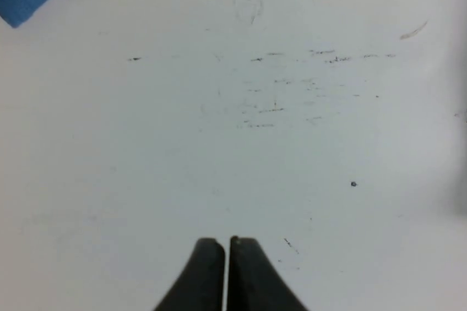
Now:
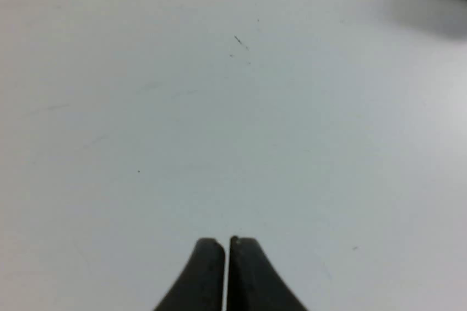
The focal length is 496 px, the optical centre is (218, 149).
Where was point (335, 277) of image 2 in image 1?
out of view
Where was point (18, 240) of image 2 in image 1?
out of view
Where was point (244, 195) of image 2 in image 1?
out of view
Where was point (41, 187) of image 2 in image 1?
out of view
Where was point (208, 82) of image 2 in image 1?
hidden
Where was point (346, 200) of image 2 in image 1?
out of view
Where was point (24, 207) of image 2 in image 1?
out of view
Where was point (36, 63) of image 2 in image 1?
[65, 282]
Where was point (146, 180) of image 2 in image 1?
out of view
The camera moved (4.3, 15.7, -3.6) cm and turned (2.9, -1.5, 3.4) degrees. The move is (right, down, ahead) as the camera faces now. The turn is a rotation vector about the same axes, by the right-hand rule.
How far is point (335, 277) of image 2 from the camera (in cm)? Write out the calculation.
In image 1: out of view, so can't triangulate
Depth ≈ 37.0 cm
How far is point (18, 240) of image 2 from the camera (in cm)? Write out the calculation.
In image 1: out of view, so can't triangulate
Depth ≈ 32.3 cm
